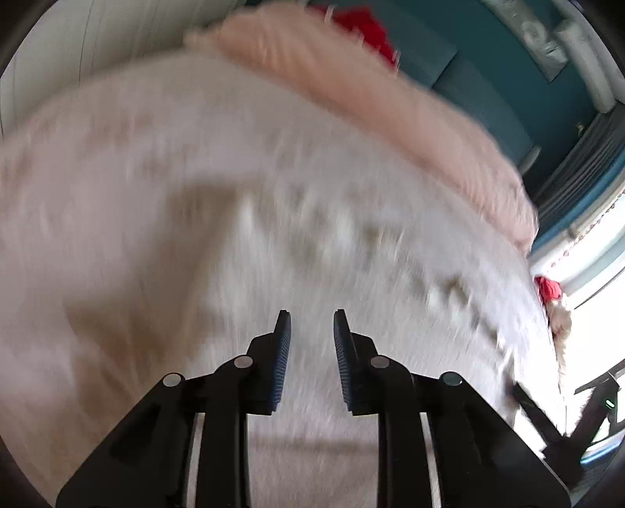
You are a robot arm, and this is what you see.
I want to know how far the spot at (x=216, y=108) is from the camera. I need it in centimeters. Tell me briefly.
The depth of the spot at (x=216, y=108) is 28.7 centimeters.
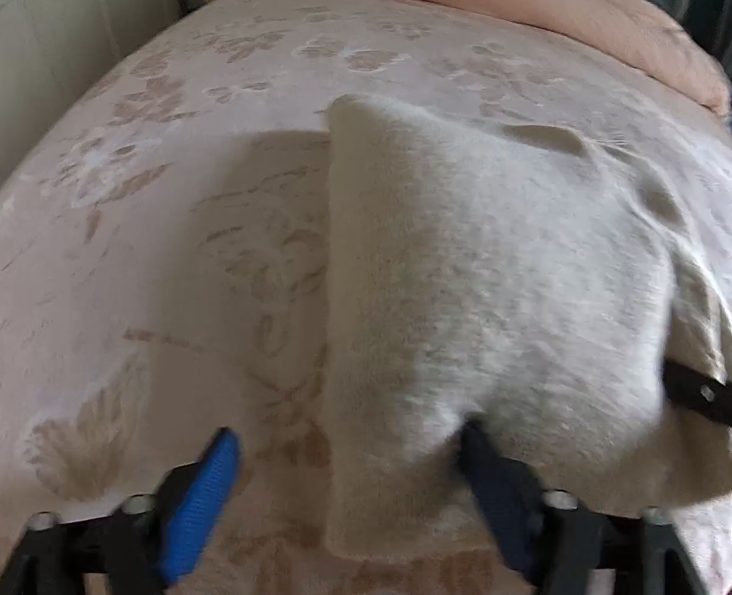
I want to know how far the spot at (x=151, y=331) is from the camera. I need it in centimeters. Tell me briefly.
The depth of the spot at (x=151, y=331) is 16.8 centimeters.
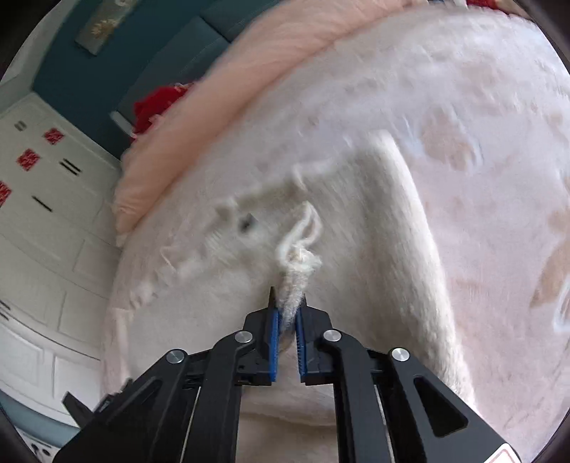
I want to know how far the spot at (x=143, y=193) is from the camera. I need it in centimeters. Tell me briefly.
The depth of the spot at (x=143, y=193) is 67.6 centimeters.
